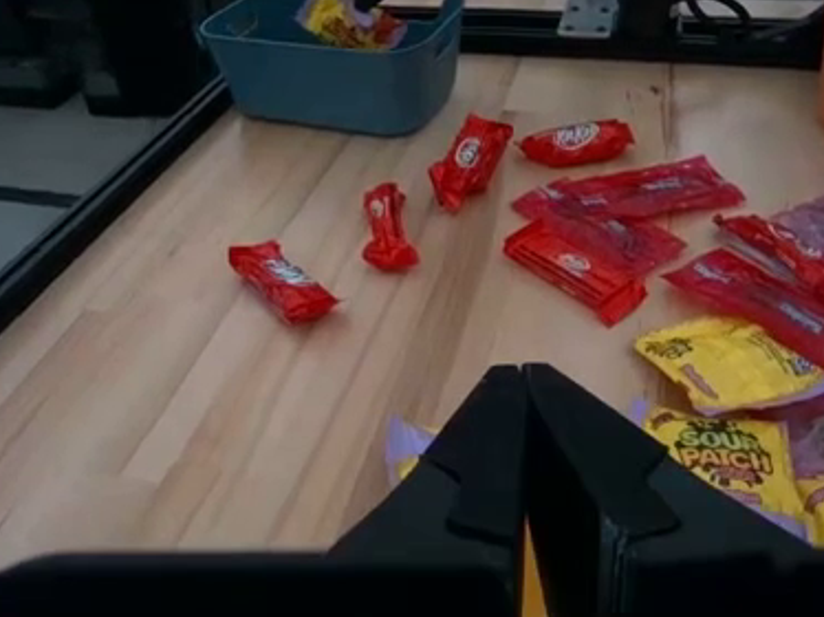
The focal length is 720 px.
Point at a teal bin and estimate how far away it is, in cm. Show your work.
Pixel: (307, 82)
Edge pixels: (210, 50), (454, 67)
Apparent size = sqrt((454 - 210)**2 + (67 - 50)**2) = 245 px
Physical size ~ 20.0 cm
Depth = focal length * physical size / apparent size = 720 * 20.0 / 245 = 58.8 cm
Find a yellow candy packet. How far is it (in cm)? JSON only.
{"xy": [734, 452], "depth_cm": 30.8}
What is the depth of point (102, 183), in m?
0.520
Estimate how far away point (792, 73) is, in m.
0.635
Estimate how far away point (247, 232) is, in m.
0.494
